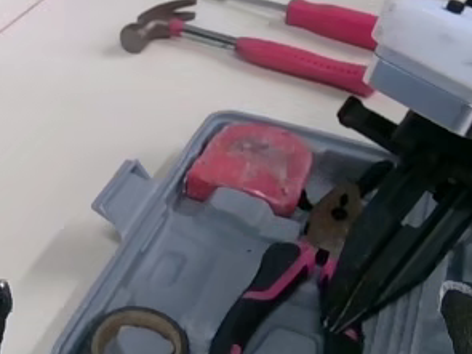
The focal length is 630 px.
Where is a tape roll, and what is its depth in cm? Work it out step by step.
Pixel: (151, 319)
Edge pixels: (88, 349), (188, 349)
Size in pixels = 188 − 88 = 100 px
Physical size ≈ 4.1 cm
Depth = focal length × physical size ÷ size in pixels = 630 × 4.1 ÷ 100 = 25.8 cm
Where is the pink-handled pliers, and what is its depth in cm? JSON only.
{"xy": [168, 21], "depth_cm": 46.1}
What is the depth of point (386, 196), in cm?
25.3
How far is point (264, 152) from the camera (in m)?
0.34
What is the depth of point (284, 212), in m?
0.32
